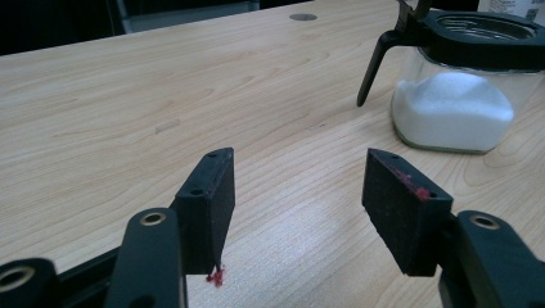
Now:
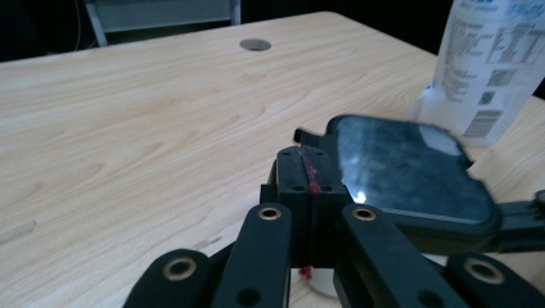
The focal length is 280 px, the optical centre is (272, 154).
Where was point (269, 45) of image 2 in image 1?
[315, 16]
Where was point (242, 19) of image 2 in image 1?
hidden
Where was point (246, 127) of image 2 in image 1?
[318, 65]
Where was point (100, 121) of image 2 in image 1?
[198, 66]
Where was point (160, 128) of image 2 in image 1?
[248, 68]
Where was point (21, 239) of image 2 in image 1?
[174, 128]
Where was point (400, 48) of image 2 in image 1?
hidden
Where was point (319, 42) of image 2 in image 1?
[358, 13]
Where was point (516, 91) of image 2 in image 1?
out of view
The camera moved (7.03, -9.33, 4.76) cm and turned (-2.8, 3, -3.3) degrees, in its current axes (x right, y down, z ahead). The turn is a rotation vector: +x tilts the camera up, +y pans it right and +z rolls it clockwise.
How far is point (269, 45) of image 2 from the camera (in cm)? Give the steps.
Same point in image 1: (315, 16)
Lens distortion: small
With the camera's turn undone = (315, 16) rotated by (2.8, -3, 3.3) degrees = (309, 2)
Parallax in y = 2 - 45 = -43 px
Pixels from centre = 2 - 154 = -152 px
Depth = (focal length * move down - pixels from centre * move ahead) / parallax = (280 * (-9.33) - (-152) * 4.76) / (-43) = (-2612.4 - (-723.52)) / (-43) = -1888.88 / (-43) = 43.9 cm
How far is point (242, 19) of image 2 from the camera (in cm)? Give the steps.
Same point in image 1: hidden, so can't triangulate
Depth: about 165.6 cm
